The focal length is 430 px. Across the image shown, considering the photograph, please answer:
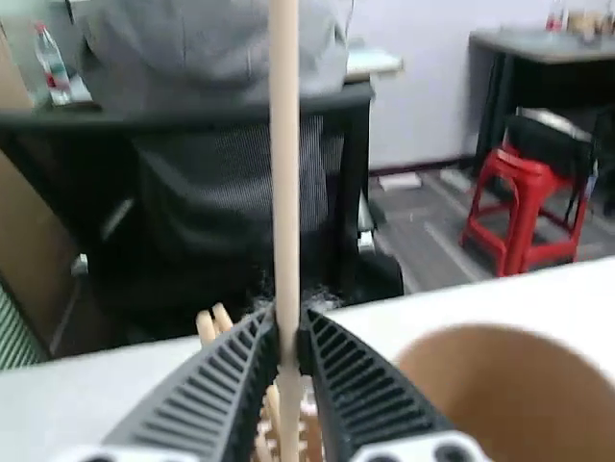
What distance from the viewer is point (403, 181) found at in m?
2.209

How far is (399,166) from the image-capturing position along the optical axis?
228.6 cm

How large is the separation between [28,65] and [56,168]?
32.46 inches

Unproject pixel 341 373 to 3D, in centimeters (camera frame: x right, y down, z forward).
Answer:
(0.8, 3.1, 9.6)

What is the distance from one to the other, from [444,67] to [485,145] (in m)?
0.440

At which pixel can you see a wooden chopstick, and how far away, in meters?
(284, 164), 0.105 meters

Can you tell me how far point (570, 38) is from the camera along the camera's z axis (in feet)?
5.882

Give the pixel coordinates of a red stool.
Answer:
(525, 206)

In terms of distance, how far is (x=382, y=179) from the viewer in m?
2.243

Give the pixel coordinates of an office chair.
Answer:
(230, 184)

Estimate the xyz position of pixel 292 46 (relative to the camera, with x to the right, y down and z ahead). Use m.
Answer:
(-0.003, -0.041, 0.096)

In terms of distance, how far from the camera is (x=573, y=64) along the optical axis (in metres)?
1.975

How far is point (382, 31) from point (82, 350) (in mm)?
1713

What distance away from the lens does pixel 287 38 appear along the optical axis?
9.5 centimetres

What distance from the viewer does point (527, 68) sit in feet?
6.409

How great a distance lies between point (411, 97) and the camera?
2.111m

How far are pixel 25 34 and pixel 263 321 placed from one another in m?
1.436

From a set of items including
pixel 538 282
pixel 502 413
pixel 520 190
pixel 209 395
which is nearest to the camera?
pixel 209 395

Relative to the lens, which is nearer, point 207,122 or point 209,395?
point 209,395

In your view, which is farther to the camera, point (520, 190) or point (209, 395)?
point (520, 190)
